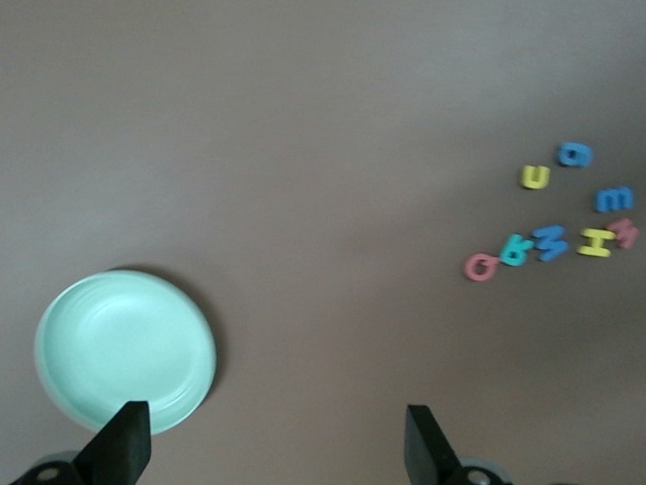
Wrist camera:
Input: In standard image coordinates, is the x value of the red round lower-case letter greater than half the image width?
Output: Yes
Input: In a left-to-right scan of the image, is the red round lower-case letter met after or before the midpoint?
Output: After
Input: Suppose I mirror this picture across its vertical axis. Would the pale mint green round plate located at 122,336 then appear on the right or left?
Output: Right
